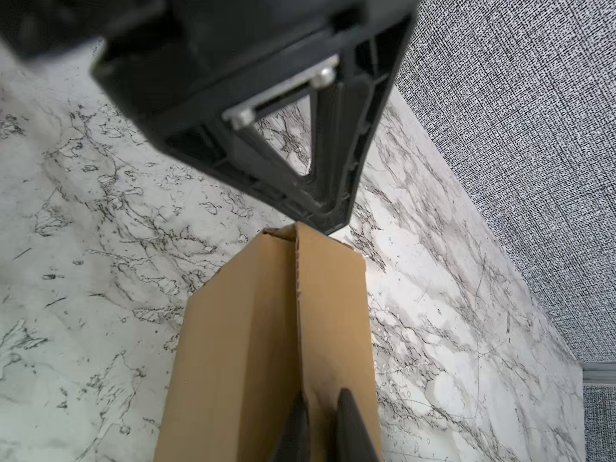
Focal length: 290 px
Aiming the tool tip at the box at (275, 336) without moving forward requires 1.7 cm to the left and 1.3 cm up.
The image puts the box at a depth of 10.3 cm.
